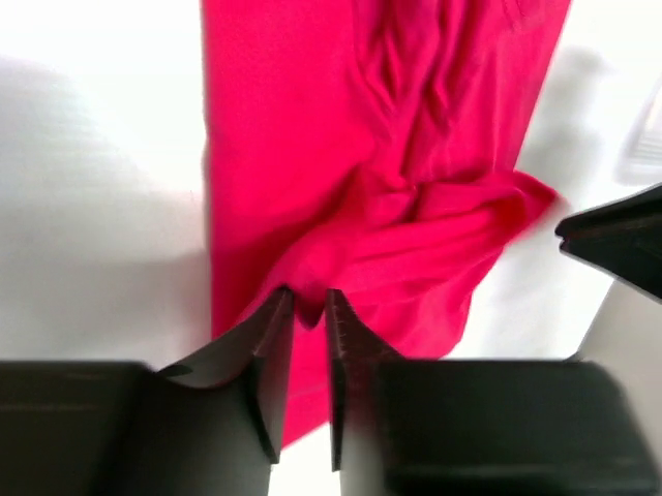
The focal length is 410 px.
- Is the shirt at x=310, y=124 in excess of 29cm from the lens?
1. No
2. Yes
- 1. No
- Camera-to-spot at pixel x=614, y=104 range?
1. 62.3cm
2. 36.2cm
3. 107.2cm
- 2. 36.2cm
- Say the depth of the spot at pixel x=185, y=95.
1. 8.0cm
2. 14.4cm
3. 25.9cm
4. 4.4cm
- 2. 14.4cm
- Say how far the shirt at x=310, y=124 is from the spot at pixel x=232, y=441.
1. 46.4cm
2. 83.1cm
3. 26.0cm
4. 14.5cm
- 4. 14.5cm
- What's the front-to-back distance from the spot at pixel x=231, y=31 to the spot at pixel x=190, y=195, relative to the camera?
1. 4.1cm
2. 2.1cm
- 2. 2.1cm
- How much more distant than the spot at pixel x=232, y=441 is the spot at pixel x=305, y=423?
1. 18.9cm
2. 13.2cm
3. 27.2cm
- 1. 18.9cm
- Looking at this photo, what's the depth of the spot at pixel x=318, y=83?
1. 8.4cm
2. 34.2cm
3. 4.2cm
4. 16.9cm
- 4. 16.9cm
